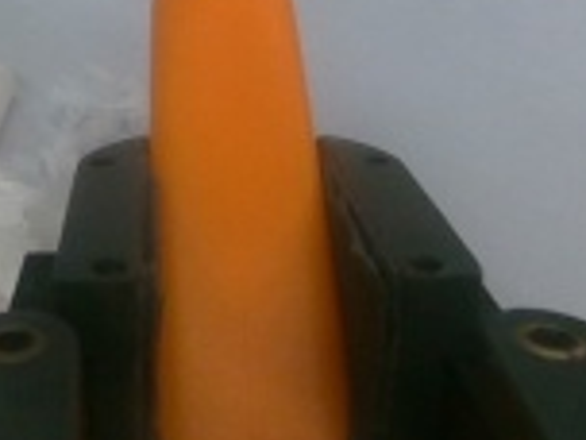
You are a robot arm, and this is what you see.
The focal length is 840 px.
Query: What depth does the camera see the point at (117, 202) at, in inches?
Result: About 3.6 in
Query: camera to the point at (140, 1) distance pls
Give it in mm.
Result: About 210 mm
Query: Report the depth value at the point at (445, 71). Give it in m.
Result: About 0.223 m
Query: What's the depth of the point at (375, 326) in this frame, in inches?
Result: About 3.2 in
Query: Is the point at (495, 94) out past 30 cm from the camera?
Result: No
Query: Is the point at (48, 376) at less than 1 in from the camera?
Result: No
